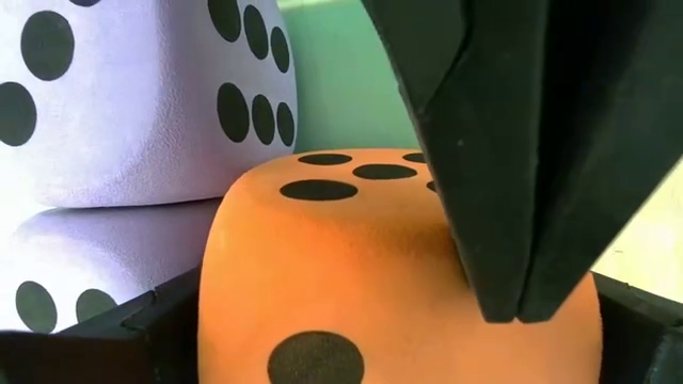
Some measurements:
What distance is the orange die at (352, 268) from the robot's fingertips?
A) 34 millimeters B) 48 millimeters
B
